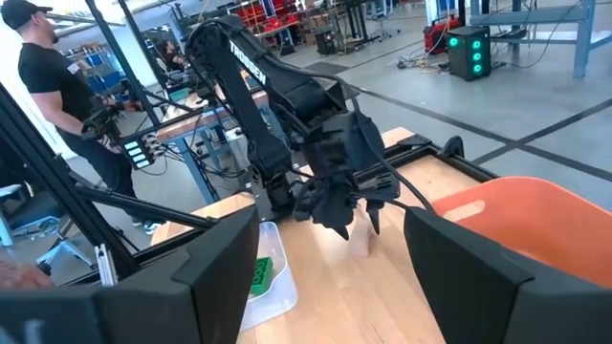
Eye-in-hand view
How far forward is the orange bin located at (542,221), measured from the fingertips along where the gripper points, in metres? About 0.236 metres
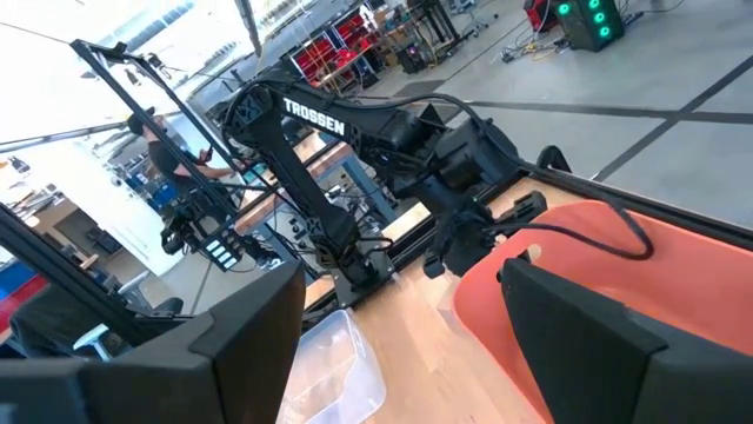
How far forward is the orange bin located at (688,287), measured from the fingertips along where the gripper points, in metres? About 0.201 metres
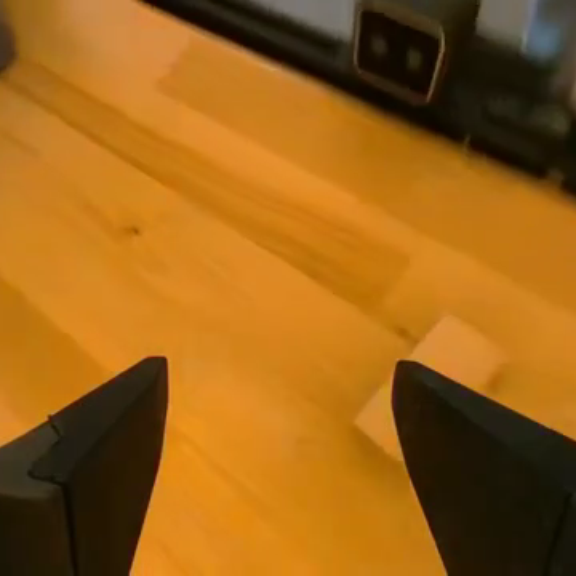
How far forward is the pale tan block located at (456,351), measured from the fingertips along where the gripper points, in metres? About 0.114 metres
